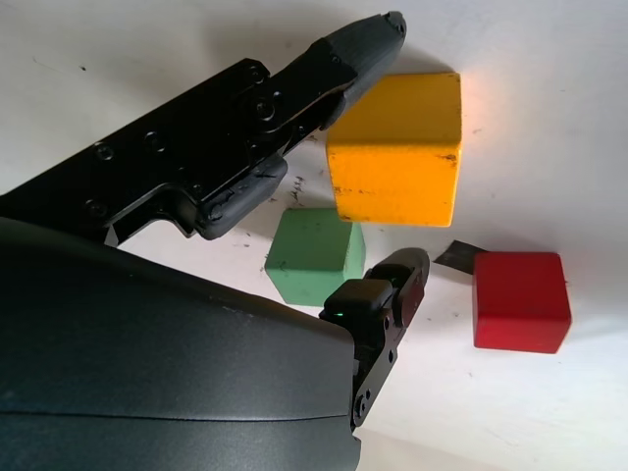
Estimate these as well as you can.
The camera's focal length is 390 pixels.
Operator: please estimate depth for point x=510, y=47
Robot: ~14.9 centimeters
Operator: Please report the distance between the lens and point x=579, y=288.
Robot: ~25.5 centimeters
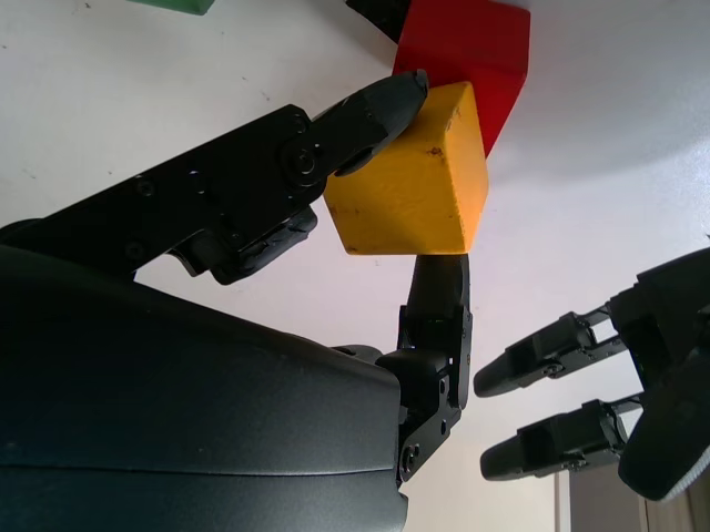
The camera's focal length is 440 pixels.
Operator: please estimate depth for point x=658, y=282
Robot: ~19.6 centimeters
Operator: Please report the distance between the lens and point x=387, y=23.
Robot: ~19.7 centimeters
